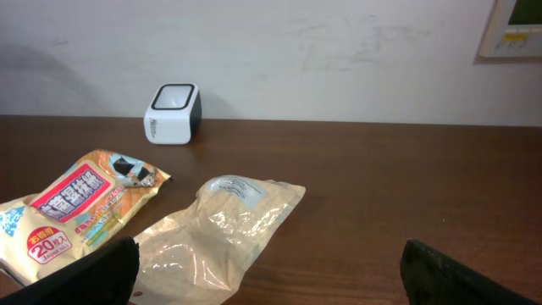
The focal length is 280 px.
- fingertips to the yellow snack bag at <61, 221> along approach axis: 6.6 inches
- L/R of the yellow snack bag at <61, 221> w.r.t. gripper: Left
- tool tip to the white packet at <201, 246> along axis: 5.8 inches
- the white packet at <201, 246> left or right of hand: Left
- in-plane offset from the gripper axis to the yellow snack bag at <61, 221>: 9.1 inches left, 4.9 inches down
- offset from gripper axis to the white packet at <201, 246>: 2.8 inches left, 5.4 inches down
